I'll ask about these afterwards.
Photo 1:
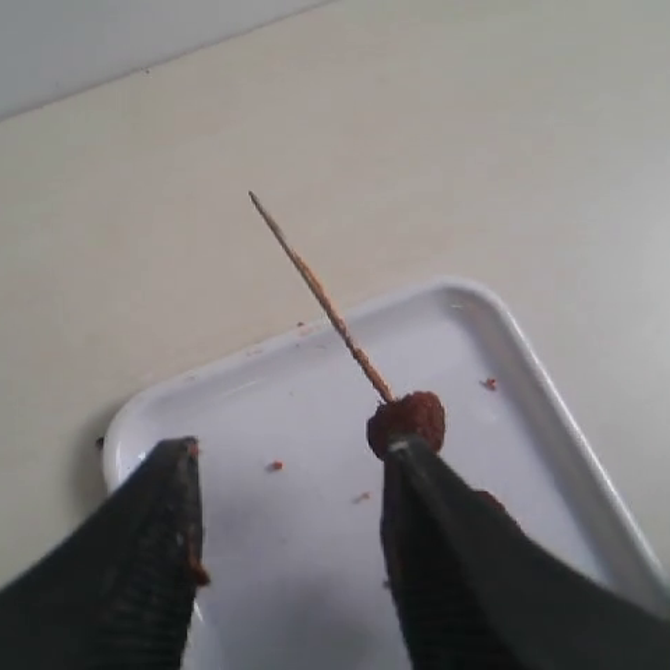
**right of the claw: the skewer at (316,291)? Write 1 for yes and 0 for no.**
1

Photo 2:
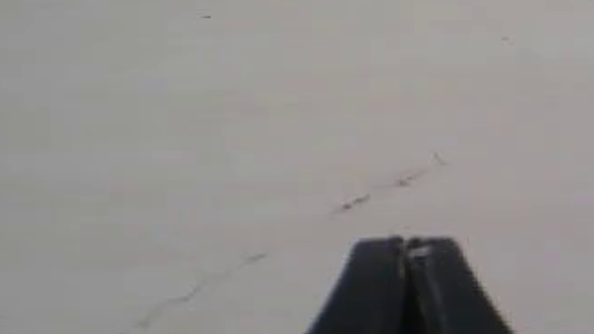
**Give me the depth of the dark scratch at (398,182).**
39.6 centimetres

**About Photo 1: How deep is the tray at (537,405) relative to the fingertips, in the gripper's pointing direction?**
18.1 centimetres

